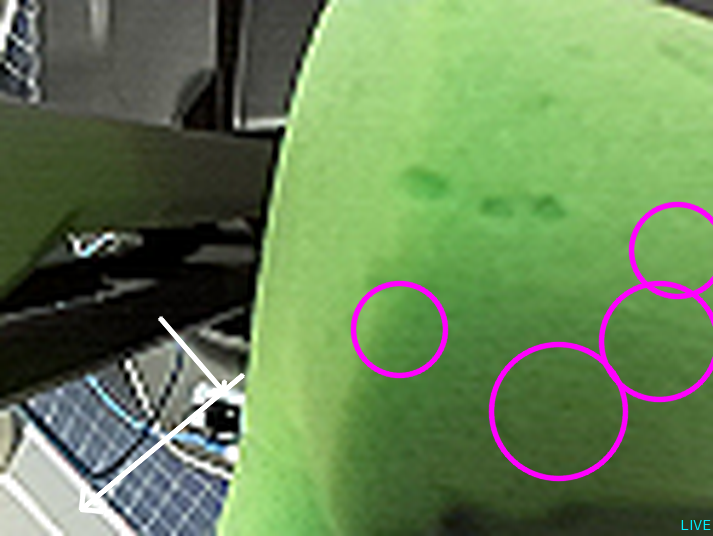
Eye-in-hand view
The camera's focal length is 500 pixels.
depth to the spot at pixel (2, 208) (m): 0.097
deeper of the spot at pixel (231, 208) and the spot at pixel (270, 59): spot at pixel (270, 59)
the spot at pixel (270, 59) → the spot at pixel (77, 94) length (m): 0.207
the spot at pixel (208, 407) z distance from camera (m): 0.406
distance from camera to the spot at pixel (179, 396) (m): 0.434
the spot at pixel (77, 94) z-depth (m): 0.472
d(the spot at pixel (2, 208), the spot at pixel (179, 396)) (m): 0.371
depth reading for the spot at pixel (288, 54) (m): 0.430
